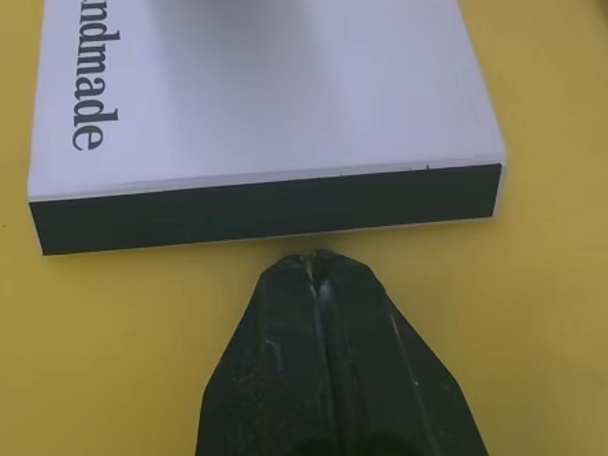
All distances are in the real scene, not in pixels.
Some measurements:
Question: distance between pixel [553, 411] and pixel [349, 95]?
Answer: 0.064 meters.

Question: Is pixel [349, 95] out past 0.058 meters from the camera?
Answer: Yes.

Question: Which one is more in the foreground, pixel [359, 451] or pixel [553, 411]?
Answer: Pixel [359, 451].

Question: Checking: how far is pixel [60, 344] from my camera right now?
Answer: 0.089 meters.

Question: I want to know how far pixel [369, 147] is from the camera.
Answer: 0.093 meters.

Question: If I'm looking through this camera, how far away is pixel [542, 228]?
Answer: 0.104 meters.

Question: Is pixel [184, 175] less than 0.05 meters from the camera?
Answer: No.

